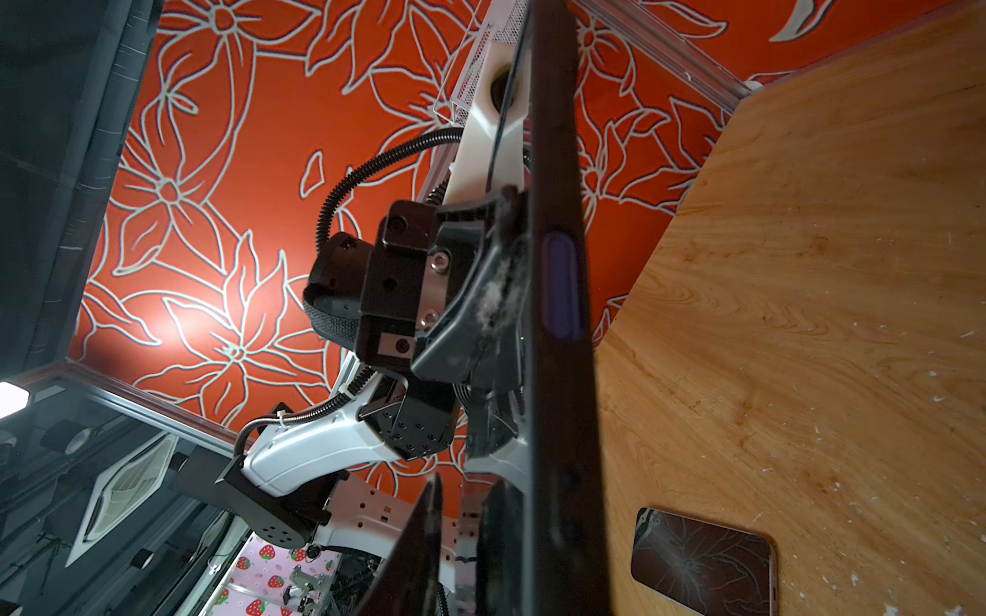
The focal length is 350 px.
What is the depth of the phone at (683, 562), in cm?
33.6
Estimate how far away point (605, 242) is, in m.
0.69
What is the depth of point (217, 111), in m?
0.61
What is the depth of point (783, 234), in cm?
40.9
